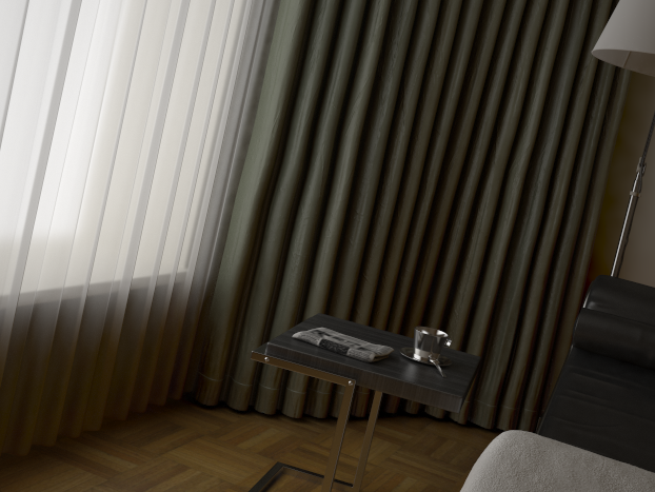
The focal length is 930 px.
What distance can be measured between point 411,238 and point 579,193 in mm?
756

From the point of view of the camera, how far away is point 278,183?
331 centimetres

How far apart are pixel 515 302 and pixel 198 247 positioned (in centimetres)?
135

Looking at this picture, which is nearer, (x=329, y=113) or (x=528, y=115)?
(x=329, y=113)

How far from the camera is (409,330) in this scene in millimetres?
3670

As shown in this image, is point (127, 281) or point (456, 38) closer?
point (127, 281)

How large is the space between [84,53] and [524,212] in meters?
1.96

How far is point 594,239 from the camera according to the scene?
12.5ft

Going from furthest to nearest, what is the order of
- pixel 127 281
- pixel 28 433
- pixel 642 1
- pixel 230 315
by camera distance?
pixel 230 315 → pixel 127 281 → pixel 28 433 → pixel 642 1

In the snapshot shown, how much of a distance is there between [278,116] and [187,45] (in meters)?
0.48

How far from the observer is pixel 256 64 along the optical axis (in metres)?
3.21

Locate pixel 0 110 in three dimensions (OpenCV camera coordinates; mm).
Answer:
(-738, -310, 2171)

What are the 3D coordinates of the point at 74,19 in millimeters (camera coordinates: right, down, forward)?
(-619, -557, 2322)

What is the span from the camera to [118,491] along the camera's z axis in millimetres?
2606

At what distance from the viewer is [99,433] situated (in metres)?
2.97

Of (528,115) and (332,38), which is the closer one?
(332,38)

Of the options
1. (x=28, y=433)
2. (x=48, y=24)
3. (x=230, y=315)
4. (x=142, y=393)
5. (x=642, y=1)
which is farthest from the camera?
(x=230, y=315)

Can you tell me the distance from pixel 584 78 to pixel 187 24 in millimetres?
1679

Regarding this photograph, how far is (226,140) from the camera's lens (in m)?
3.19

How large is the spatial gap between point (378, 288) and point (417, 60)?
867 millimetres

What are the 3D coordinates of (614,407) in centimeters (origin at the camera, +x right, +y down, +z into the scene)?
(86, 49, 276)

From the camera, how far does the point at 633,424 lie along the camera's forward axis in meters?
2.71

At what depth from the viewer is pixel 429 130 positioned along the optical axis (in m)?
3.44
